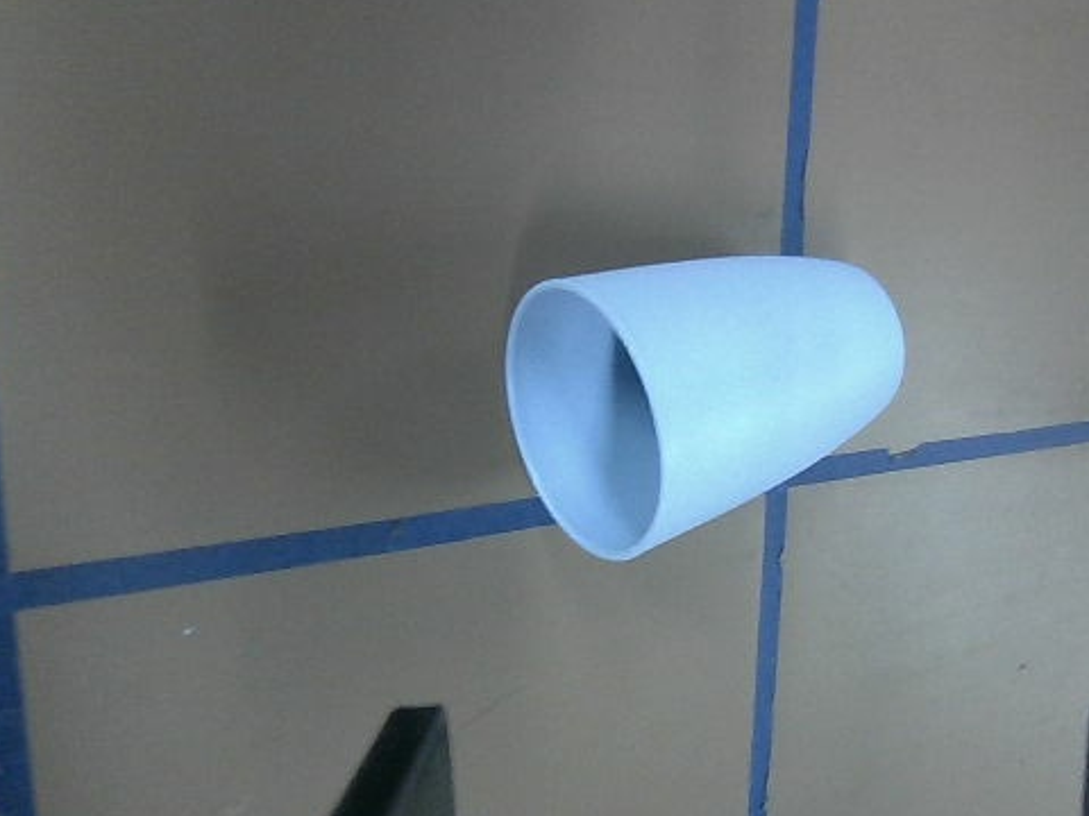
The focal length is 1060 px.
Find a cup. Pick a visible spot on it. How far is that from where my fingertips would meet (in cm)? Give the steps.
Where the fingertips would meet: pixel (766, 729), depth: about 15.9 cm
Cup: pixel (679, 386), depth: about 26.7 cm
Ahead = object depth - fingertip depth = 26.7 - 15.9 = 10.8 cm
Right of the fingertips: about -1.4 cm
Down from the fingertips: about -6.0 cm
Straight-line distance = sqrt(ahead^2 + right^2 + down^2) = sqrt(10.8^2 + (-1.4)^2 + (-6.0)^2) = 12.4 cm
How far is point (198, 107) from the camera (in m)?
0.262
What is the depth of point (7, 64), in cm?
23.9
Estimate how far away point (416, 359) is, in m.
0.306
